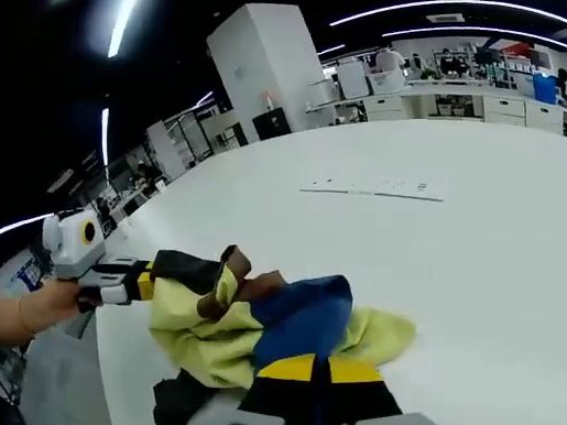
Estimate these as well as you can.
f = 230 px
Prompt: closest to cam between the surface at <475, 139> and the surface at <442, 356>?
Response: the surface at <442, 356>

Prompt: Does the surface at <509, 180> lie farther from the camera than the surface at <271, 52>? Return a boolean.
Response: false

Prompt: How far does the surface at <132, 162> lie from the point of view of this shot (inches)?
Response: 218.1 inches

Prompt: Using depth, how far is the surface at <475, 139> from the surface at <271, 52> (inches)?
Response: 104.6 inches

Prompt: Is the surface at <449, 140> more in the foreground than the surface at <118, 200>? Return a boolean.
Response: true

